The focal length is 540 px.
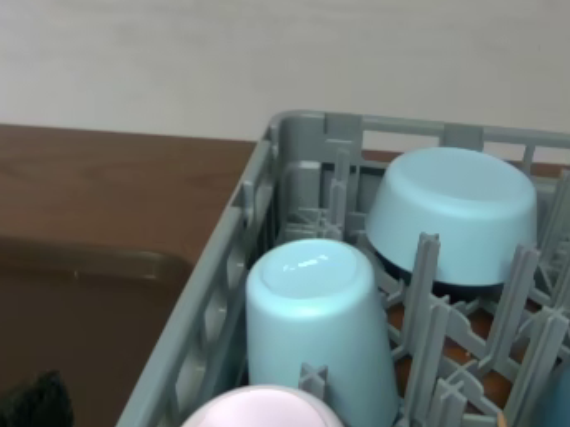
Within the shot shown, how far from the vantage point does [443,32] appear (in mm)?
543

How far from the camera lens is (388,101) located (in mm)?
585

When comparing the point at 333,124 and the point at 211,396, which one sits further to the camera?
the point at 333,124

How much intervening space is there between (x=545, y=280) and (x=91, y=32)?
0.511 metres

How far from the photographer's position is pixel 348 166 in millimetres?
433

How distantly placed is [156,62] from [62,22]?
0.346ft

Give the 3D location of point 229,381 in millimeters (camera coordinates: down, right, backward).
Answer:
(83, -27, -268)

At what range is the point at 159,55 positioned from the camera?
593 millimetres

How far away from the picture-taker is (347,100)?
0.590m

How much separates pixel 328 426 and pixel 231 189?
1.240 ft

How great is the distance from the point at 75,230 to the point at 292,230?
181 mm

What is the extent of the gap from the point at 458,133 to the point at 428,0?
186 mm

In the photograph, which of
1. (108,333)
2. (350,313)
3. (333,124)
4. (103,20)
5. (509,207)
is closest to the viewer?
(350,313)

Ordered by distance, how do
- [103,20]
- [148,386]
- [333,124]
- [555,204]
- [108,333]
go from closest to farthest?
[148,386] < [108,333] < [555,204] < [333,124] < [103,20]

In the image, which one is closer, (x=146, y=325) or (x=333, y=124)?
(x=146, y=325)

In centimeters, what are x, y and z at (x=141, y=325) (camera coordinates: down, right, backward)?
(7.3, -9.3, -35.6)

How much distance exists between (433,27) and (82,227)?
1.272 ft

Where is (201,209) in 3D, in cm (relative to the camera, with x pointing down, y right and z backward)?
(-0.4, -7.5, -49.5)

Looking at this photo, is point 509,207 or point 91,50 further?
point 91,50

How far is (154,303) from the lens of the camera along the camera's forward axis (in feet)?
1.238

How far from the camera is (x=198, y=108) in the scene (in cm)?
61.8

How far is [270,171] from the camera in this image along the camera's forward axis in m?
0.386

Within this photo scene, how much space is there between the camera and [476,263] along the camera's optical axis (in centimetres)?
31.8
